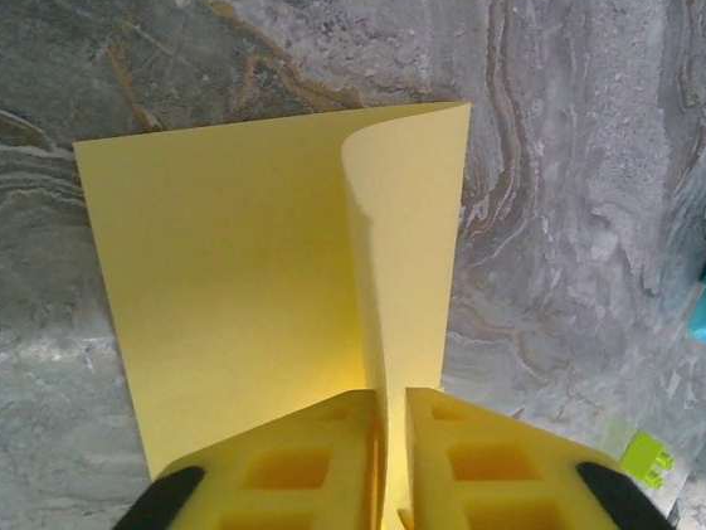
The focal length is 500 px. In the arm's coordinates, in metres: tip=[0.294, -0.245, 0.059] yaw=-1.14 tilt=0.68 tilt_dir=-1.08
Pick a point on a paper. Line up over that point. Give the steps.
Paper: at (274, 252)
Spot straight below the gripper: (284, 321)
Gap right in the image ~ 0.000 m
Gap up in the image ~ 0.019 m
Image right, in the arm's axes = (cos(yaw), sin(yaw)) = (cos(-1.14), sin(-1.14)) = (0.418, -0.909)
Image up, in the arm's axes = (-sin(yaw), cos(yaw)) = (0.909, 0.418)
Move = gap right * image right + gap up * image up = 0.000 * (0.418, -0.909) + 0.019 * (0.909, 0.418) = (0.017, 0.008) m
Goal = tip + move = (0.294, -0.245) + (0.017, 0.008) = (0.311, -0.237) m
Distance to move = sqrt(0.017**2 + 0.008**2) = 0.019 m
Lined up before the move (within 0.02 m)? 0.019 < 0.02, so yes
